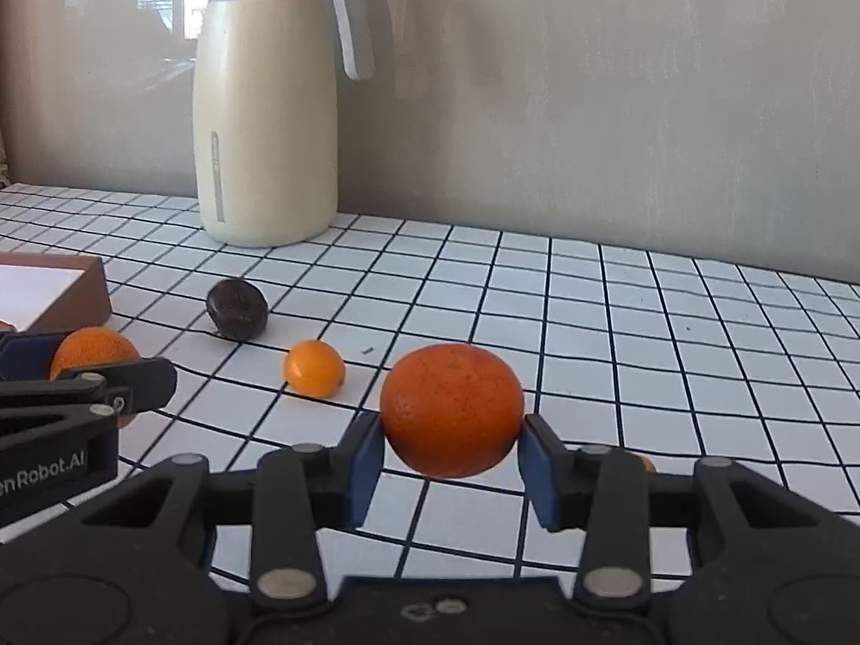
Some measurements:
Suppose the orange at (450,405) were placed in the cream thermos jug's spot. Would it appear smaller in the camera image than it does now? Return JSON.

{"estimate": "yes"}

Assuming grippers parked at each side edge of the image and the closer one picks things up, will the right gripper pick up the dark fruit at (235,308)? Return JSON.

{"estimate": "no"}

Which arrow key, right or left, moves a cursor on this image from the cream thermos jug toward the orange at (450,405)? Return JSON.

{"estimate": "right"}

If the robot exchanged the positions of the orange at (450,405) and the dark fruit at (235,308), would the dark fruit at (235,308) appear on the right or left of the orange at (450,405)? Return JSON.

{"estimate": "right"}

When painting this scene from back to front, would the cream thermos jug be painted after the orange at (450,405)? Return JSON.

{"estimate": "no"}

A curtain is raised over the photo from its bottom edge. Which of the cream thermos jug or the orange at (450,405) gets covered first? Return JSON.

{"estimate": "the orange"}

